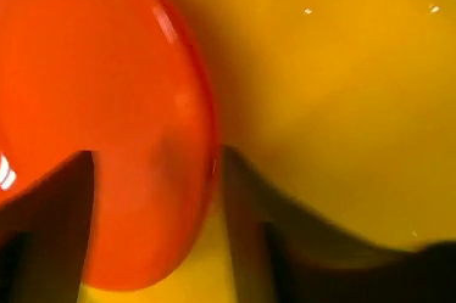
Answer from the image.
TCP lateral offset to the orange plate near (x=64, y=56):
Left 4 centimetres
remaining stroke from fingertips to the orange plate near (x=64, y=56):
5 centimetres
